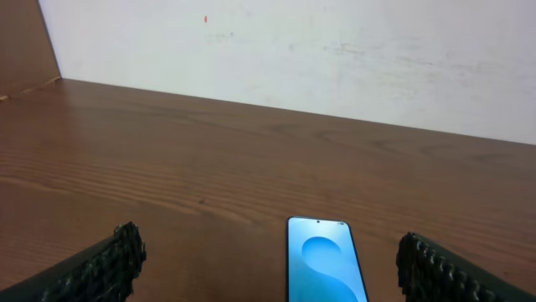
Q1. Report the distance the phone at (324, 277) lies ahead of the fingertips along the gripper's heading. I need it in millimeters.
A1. Around 110 millimeters.

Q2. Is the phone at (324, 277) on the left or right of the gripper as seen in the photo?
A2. Right.

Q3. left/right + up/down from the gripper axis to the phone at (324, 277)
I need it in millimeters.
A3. 53 millimeters to the right and 151 millimeters down.

